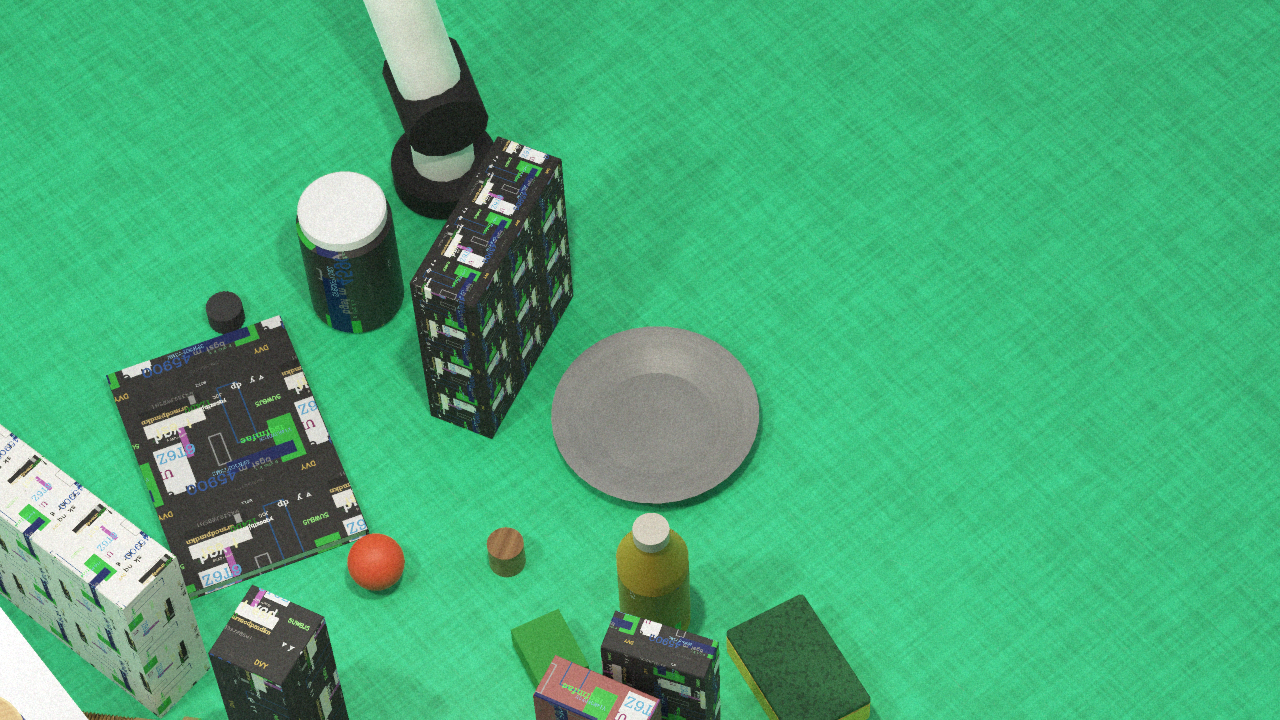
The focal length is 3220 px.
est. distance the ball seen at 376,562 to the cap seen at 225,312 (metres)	0.31
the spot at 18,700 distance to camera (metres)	1.93
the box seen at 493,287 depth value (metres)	2.69
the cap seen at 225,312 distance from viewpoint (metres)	2.89
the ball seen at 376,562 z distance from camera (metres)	2.72
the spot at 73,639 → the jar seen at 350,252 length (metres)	0.41
